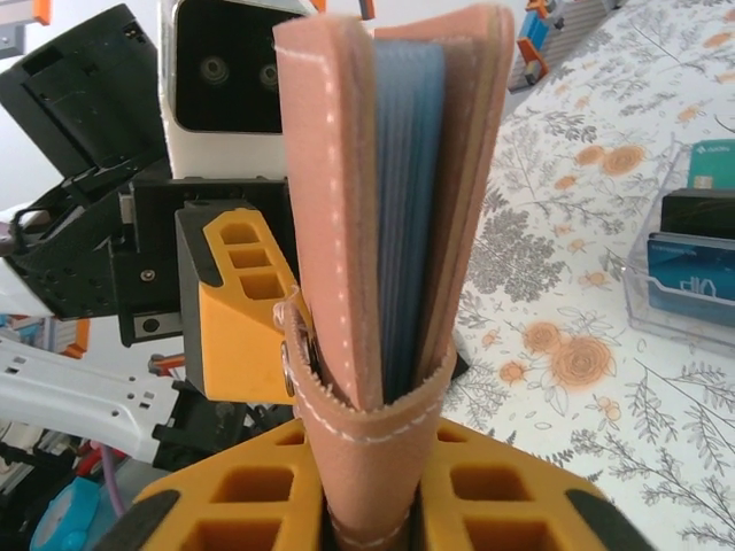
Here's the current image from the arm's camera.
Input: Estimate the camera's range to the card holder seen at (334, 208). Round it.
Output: 5 centimetres
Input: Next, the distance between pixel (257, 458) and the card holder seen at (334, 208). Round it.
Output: 5 centimetres
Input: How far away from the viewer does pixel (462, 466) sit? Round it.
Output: 7 centimetres
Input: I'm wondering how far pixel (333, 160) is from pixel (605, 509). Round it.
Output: 6 centimetres
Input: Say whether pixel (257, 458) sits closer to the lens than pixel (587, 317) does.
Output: yes
